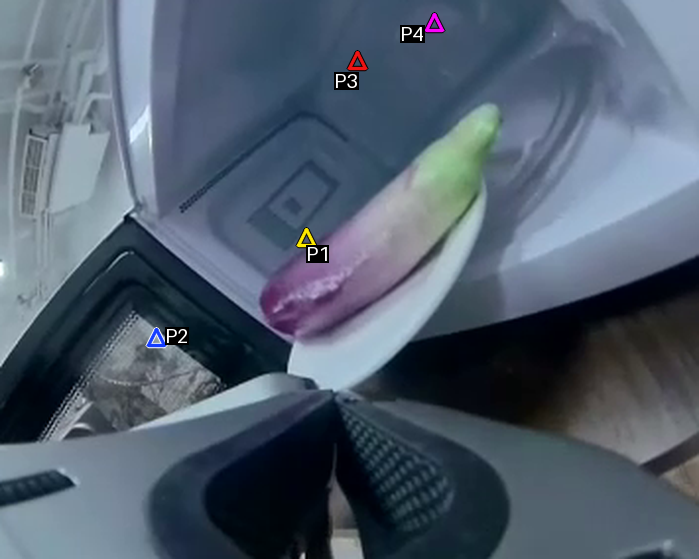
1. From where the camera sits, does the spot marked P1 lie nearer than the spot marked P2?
No
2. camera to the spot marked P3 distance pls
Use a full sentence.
Looking through the camera, the spot marked P3 is about 29.1 cm away.
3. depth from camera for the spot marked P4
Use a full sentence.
In this image, the depth of the spot marked P4 is roughly 23.4 cm.
